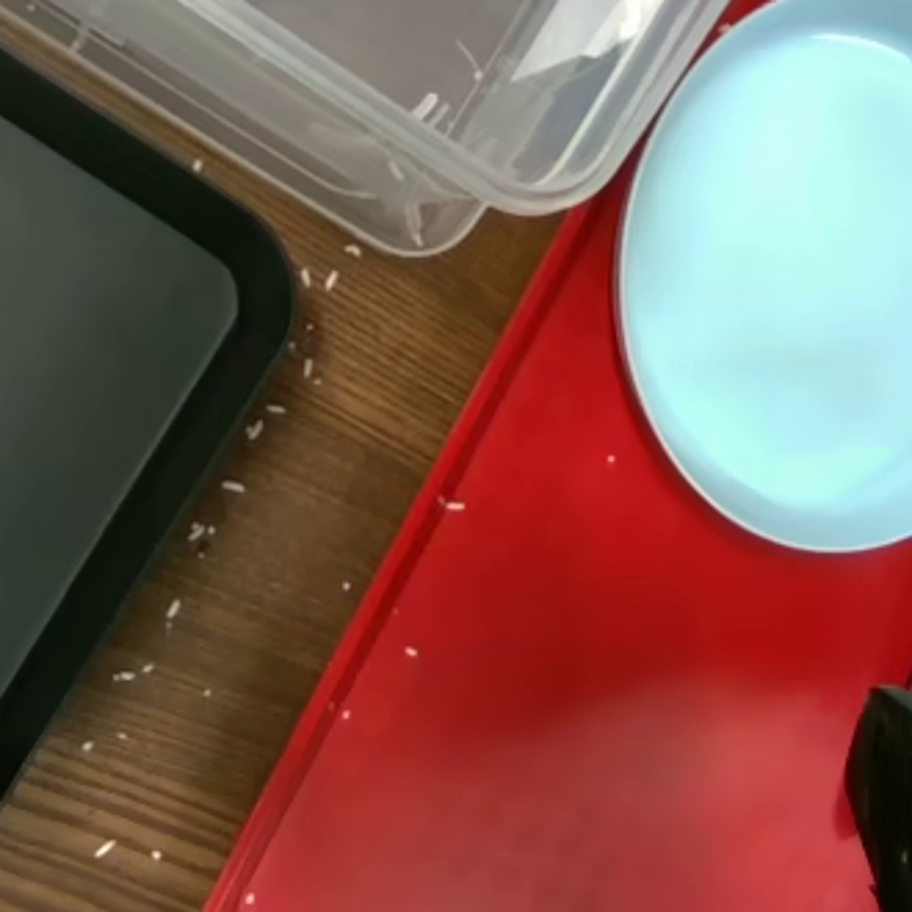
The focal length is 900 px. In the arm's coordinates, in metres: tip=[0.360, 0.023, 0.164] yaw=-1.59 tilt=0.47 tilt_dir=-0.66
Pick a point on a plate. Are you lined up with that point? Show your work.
Plate: at (838, 266)
Going straight down, the gripper lands at: (242, 481)
Gap right in the picture ≈ 0.203 m
Gap up in the picture ≈ 0.070 m
Picture right, in the arm's axes = (cos(yaw), sin(yaw)) = (cos(-1.59), sin(-1.59)) = (-0.019, -1.000)
Picture up, in the arm's axes = (-sin(yaw), cos(yaw)) = (1.000, -0.019)
Move = gap right * picture right + gap up * picture up = 0.203 * (-0.019, -1.000) + 0.070 * (1.000, -0.019) = (0.066, -0.204) m
New position = tip + move = (0.360, 0.023) + (0.066, -0.204) = (0.426, -0.181) m
Length of the move = sqrt(0.066^2 + (-0.204)^2) = 0.214 m
Lined up (within 0.02 m)? 0.214 >= 0.02, so no
